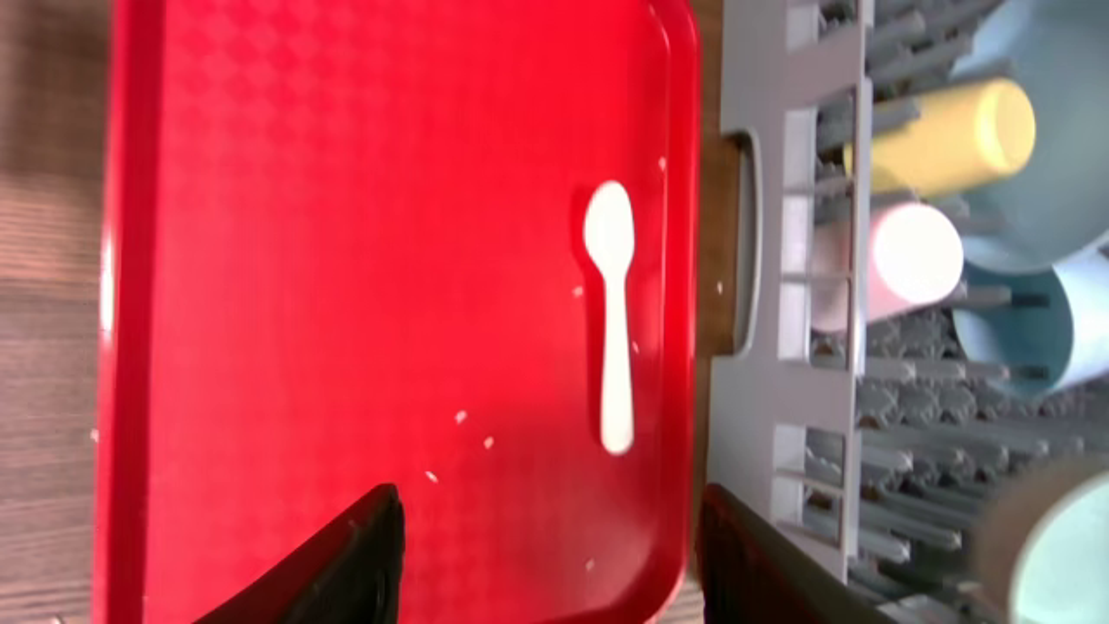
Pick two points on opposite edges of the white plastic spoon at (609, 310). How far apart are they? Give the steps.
True span ≈ 15.8 cm
Edge pixels: (609, 182), (609, 451)
Span in pixels = 451 − 182 = 269 px
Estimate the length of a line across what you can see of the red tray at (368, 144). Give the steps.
True span ≈ 29.8 cm
Edge pixels: (103, 312), (693, 312)
Span in pixels = 693 − 103 = 590 px
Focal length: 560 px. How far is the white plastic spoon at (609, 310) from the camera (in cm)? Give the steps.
Distance = focal length × true span / span in pixels = 560 × 15.8 / 269 = 32.9 cm
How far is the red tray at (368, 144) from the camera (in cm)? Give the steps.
Distance = focal length × true span / span in pixels = 560 × 29.8 / 590 = 28.3 cm
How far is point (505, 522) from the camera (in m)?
0.313
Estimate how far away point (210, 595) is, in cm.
25.2
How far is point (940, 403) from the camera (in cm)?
44.6
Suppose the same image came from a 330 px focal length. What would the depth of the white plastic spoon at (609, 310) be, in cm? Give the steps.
Distance = focal length × true span / span in pixels = 330 × 15.8 / 269 = 19.4 cm
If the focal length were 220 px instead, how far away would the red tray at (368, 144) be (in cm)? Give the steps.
Distance = focal length × true span / span in pixels = 220 × 29.8 / 590 = 11.1 cm
